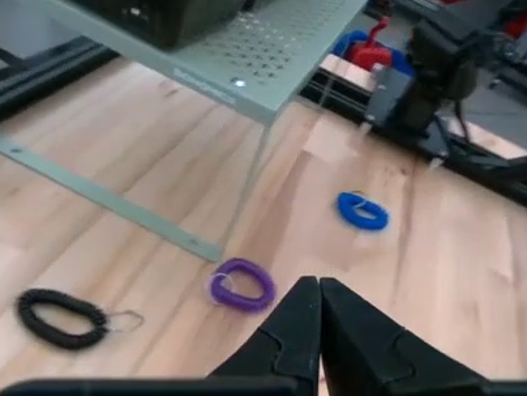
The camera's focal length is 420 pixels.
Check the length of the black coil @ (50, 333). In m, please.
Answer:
0.059 meters
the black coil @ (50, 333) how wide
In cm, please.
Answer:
3.3 centimeters
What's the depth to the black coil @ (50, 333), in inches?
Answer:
10.4 inches
